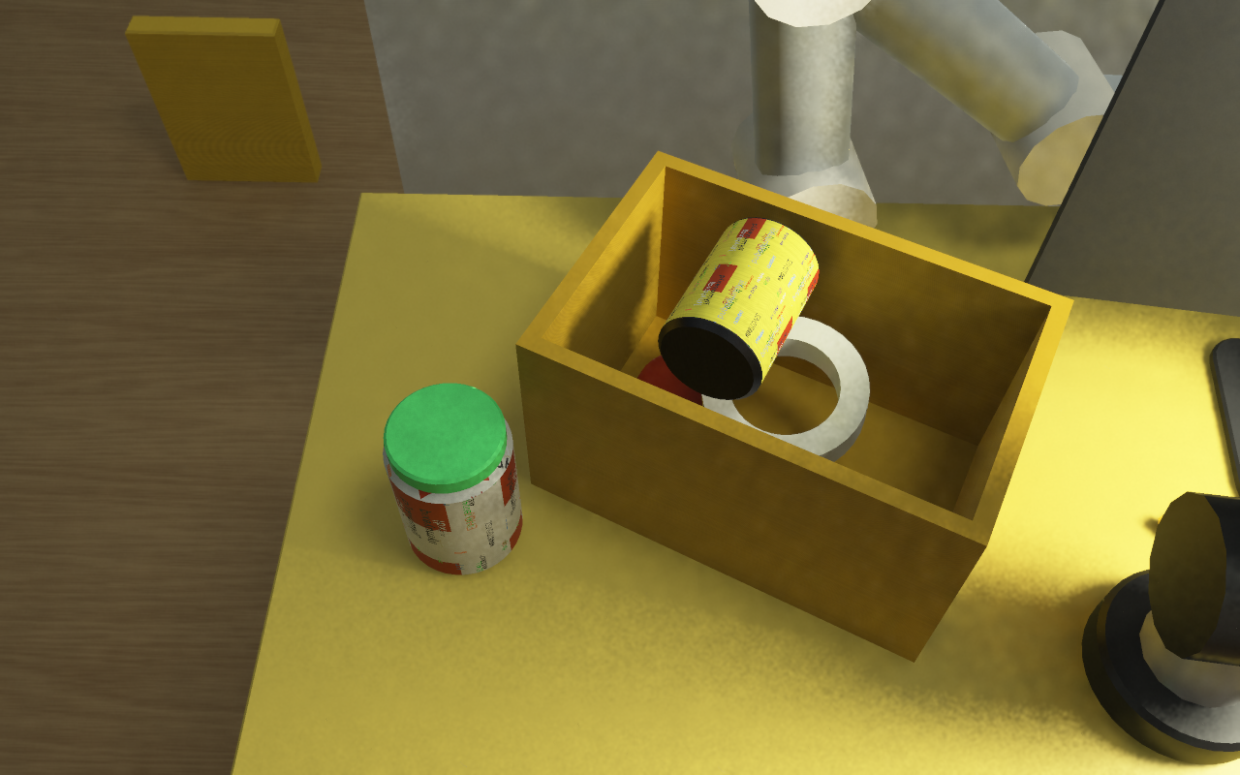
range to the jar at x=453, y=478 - 65.5 cm
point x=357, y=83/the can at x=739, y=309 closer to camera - the can at x=739, y=309
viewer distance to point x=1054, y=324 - 67.6 cm
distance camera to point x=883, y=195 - 121.5 cm
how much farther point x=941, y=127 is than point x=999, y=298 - 43.3 cm
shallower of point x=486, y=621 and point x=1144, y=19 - point x=486, y=621
